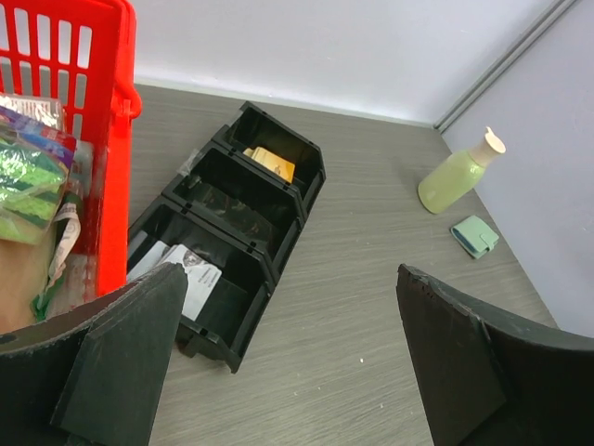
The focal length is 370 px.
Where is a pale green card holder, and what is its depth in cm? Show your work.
Location: (473, 232)
Edge pixels: (461, 222), (489, 250)
Apparent span = sqrt((489 - 461)**2 + (250 - 222)**2) = 40 px
Physical span ~ 7.9 cm
Distance from the camera = focal length * physical span / apparent span = 370 * 7.9 / 40 = 73.1 cm
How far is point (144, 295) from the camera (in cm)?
10.8
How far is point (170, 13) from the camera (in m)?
0.56
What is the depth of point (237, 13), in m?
0.59
